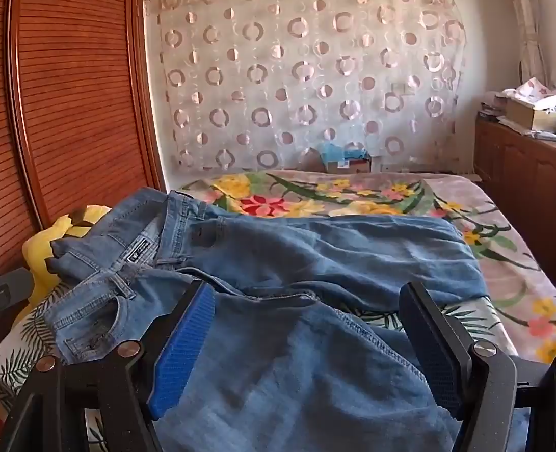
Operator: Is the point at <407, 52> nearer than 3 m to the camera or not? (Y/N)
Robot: Y
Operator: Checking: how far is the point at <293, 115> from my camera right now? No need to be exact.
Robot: 2.1 m
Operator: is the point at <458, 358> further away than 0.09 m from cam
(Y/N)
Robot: N
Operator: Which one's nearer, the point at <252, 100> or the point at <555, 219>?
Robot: the point at <555, 219>
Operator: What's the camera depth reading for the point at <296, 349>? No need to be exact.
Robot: 0.2 m
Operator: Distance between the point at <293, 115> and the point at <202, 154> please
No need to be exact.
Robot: 0.7 m
